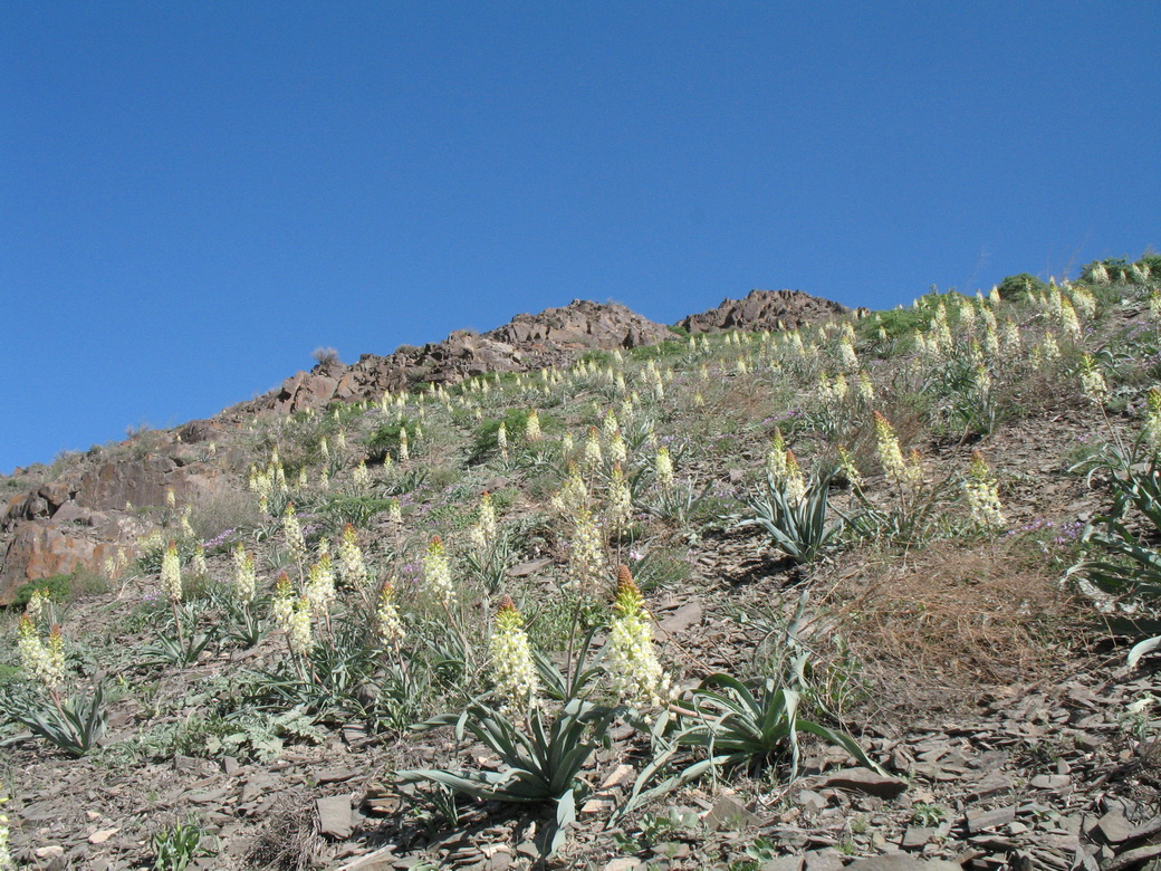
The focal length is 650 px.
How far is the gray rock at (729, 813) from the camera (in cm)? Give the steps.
Endpoints: (705, 823), (759, 818)
Actual size ≈ 23.7 cm
Size in the image = √((759 - 705)² + (823 - 818)²) = 54 px
Distance from the camera = focal length × actual size / size in the image = 650 × 23.7 / 54 = 285.3 cm
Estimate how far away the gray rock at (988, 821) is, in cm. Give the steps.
Endpoints: (966, 824), (1015, 813)
Actual size ≈ 19.4 cm
Size in the image = √((1015 - 966)² + (824 - 813)²) = 50 px
Distance from the camera = focal length × actual size / size in the image = 650 × 19.4 / 50 = 252.2 cm
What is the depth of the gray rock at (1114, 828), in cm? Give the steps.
Endpoints: (1105, 813), (1126, 841)
Actual size ≈ 12.4 cm
Size in the image = √((1126 - 1105)² + (841 - 813)²) = 35 px
Distance from the camera = focal length × actual size / size in the image = 650 × 12.4 / 35 = 230.3 cm
